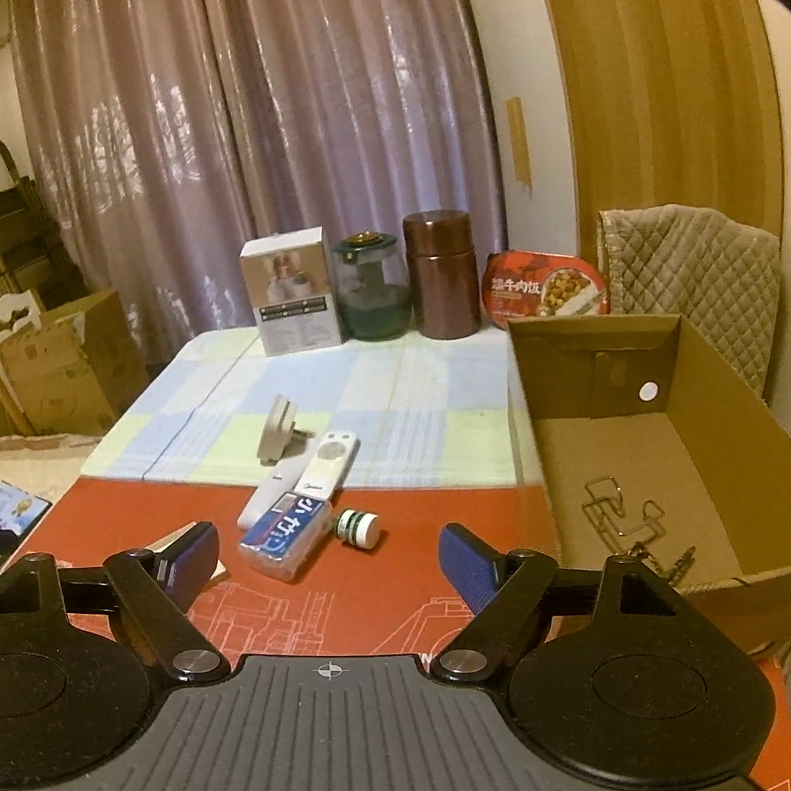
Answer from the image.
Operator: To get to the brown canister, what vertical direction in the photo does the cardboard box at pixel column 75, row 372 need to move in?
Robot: Up
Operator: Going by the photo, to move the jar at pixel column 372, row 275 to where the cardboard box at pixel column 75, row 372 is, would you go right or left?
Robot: Left
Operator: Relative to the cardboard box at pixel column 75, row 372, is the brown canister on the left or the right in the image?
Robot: Right
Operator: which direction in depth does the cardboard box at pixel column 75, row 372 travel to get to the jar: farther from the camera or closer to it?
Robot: Closer
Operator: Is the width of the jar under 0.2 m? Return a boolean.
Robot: True
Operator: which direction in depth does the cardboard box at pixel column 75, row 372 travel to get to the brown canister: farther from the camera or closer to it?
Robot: Closer
